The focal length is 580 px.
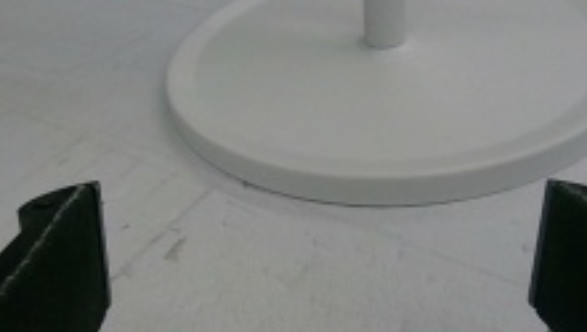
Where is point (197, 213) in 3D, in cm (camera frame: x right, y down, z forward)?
(-3.5, 1.7, 20.6)

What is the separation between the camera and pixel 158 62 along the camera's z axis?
0.309 meters

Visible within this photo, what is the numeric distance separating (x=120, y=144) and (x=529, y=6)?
0.663ft

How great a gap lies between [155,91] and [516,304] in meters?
0.194

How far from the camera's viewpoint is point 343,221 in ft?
0.640

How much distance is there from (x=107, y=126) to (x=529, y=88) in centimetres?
18.0

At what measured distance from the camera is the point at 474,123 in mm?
213

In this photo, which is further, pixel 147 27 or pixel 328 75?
pixel 147 27

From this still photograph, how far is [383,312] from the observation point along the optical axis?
164 millimetres

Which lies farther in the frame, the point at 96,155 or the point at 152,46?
the point at 152,46

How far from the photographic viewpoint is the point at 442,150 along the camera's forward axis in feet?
0.664

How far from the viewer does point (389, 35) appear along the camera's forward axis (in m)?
0.264

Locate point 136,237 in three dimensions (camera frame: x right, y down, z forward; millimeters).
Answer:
(-55, 25, 200)

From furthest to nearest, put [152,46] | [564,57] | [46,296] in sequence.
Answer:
[152,46], [564,57], [46,296]

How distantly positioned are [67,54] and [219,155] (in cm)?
16.2

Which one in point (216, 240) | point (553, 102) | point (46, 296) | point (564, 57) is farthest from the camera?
point (564, 57)

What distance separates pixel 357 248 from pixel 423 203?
1.16 inches

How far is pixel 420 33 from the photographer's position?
0.904ft

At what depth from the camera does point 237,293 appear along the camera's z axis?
0.574 ft

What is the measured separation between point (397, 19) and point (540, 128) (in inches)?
3.38

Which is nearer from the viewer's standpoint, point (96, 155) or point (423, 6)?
point (96, 155)

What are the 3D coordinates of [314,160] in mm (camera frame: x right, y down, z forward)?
(7, -2, 205)

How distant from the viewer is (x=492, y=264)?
0.570ft
